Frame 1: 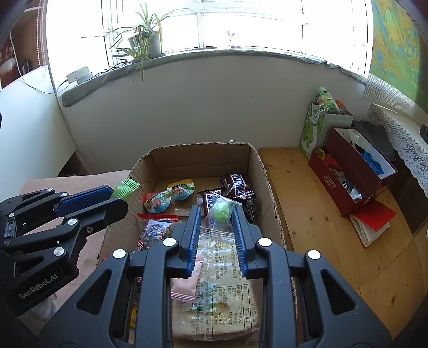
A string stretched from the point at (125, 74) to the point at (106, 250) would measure 60.8 cm.
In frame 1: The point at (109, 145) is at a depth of 68.1 cm.
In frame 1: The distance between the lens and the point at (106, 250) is 12.8 cm.
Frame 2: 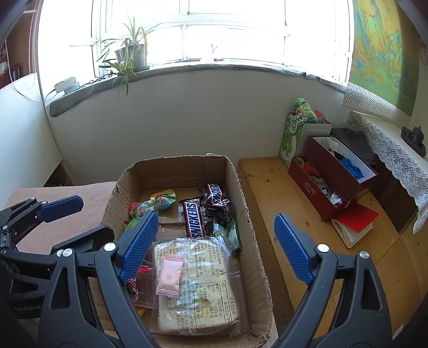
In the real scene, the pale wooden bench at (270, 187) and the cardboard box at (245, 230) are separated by 50.8 cm, point to point.
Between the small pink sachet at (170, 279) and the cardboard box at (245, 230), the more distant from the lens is the cardboard box.
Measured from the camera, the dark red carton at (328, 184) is 53.4 cm away.
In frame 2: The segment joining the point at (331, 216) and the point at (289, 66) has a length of 135.6 cm.
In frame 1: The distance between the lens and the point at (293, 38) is 93.0 cm.
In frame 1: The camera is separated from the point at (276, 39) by 95.7 cm.
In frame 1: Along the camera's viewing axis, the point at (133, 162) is 75.6 cm out.
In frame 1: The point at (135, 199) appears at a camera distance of 20.3 cm.
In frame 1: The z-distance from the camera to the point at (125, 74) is 48.1 cm.
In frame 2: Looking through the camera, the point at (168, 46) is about 99.3 cm away.
